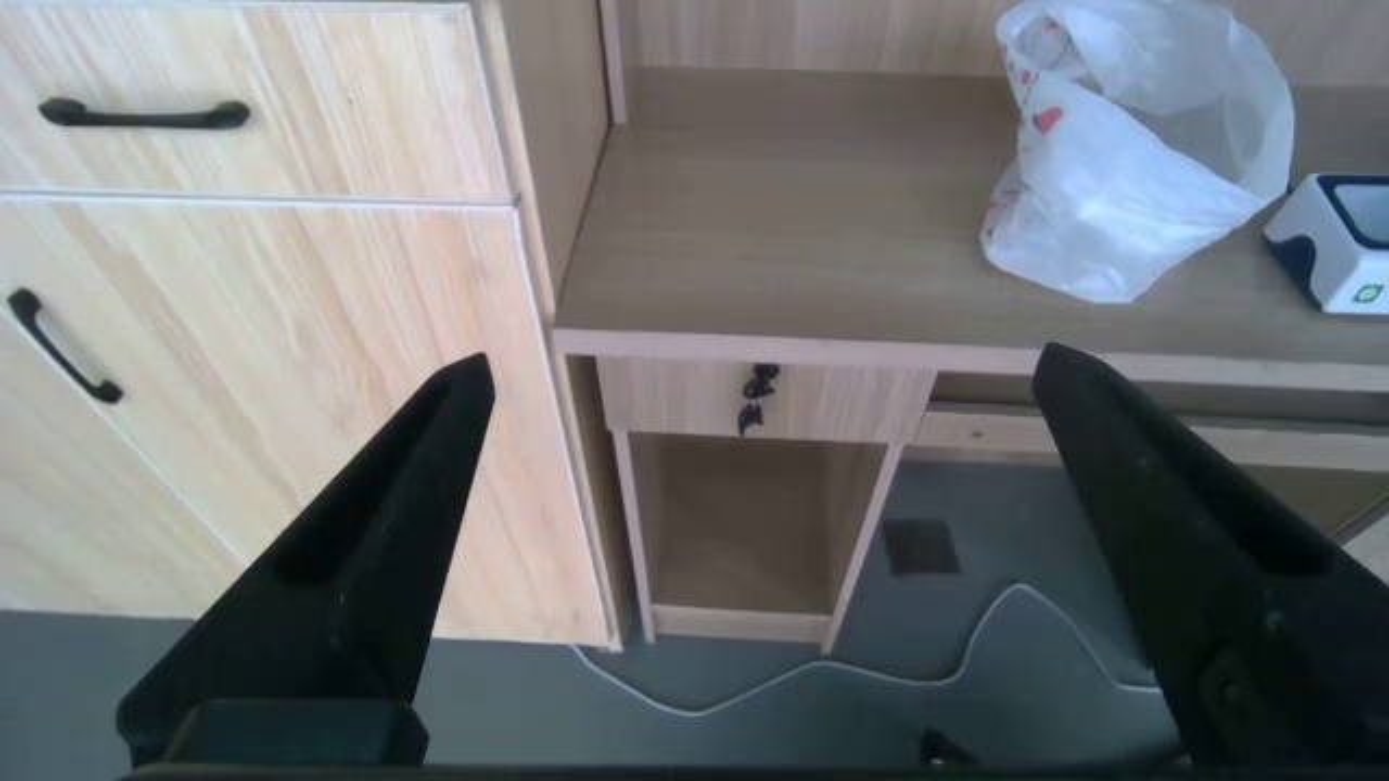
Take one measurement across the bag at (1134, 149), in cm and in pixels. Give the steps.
True size ≈ 20.2 cm
Opposite edges: (1019, 141), (1289, 161)
Apparent size = sqrt((1289 - 1019)^2 + (161 - 141)^2) = 271 px
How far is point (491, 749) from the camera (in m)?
1.00
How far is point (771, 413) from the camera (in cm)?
65.0
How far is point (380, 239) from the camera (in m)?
0.51
